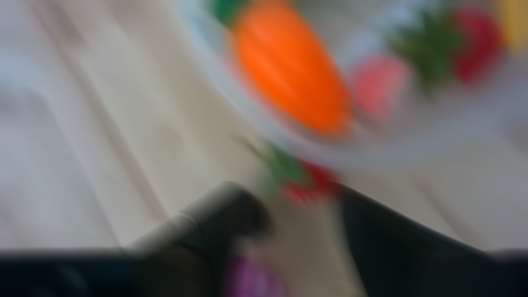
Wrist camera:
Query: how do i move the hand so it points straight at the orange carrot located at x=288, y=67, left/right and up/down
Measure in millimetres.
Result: left: 1 mm, up: 50 mm
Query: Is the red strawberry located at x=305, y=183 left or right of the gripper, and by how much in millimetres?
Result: right: 8 mm
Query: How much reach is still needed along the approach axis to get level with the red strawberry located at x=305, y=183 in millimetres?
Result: around 16 mm
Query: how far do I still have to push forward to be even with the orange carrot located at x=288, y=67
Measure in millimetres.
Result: around 25 mm
